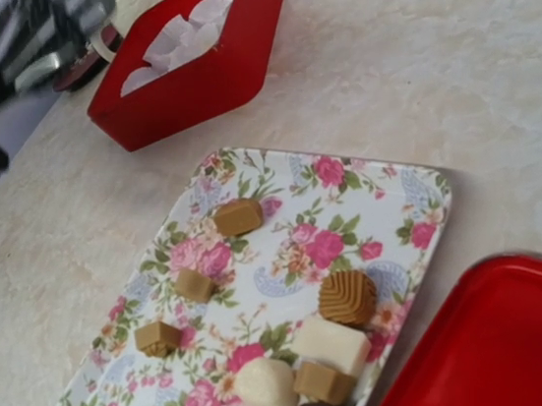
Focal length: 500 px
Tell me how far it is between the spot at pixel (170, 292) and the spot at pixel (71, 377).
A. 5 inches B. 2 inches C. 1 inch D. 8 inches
A
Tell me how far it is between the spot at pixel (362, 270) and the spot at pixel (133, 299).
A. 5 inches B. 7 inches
B
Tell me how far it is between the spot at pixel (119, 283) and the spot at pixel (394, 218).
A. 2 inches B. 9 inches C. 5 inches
B
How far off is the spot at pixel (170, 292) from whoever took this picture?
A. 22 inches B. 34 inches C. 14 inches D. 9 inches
C
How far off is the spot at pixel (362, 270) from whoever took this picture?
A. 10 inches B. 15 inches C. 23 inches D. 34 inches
A
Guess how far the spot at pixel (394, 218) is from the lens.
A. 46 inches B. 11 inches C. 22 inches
B
